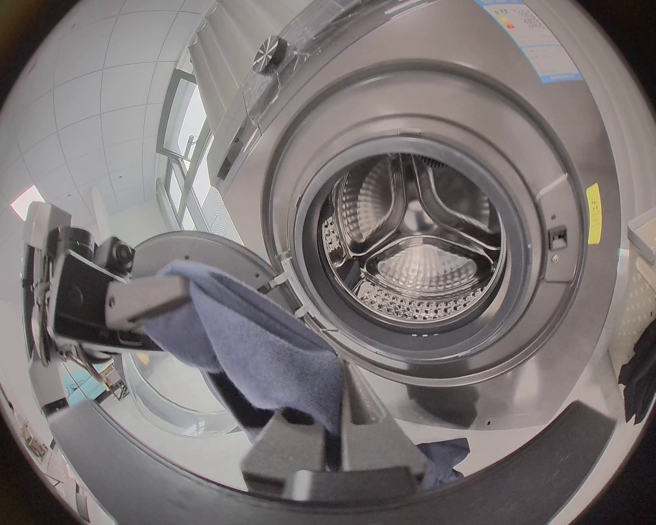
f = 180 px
Question: What's the range from the camera to the point at column 363, row 126 (centimetres)? Number only.
Answer: 16.1

Question: Under 120 centimeters from the camera, the point at column 186, row 224?
Answer: no

Question: Work out how far the point at column 298, row 109 is from the camera's viewpoint. Answer in centimetres. Number only.
Answer: 17.6

Question: Seen from the camera, which is farther off, the point at column 273, row 127 or the point at column 172, row 288?
Answer: point at column 273, row 127

Question: Depth estimate for the point at column 268, row 269, please. Answer in centimetres. Number only.
Answer: 32.7

Question: Based on this photo, what's the distance between the point at column 298, row 109 and the point at column 273, row 127 (centimetres)? Number only.
Answer: 4.8

Question: The point at column 172, row 288 from the point at column 173, row 197, distance (centimetres)? Number only.
Answer: 407.4

Question: Depth of the point at column 173, row 197 from the viewer (centimetres)? Number only.
Answer: 261.5

